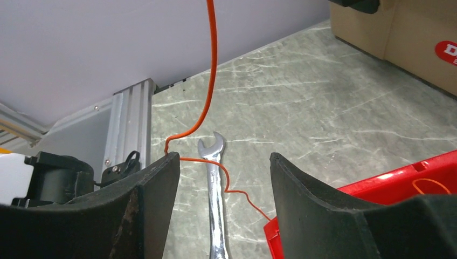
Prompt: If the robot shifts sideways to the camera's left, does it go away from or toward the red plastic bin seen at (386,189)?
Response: away from

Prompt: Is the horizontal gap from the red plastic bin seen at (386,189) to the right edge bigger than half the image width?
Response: no

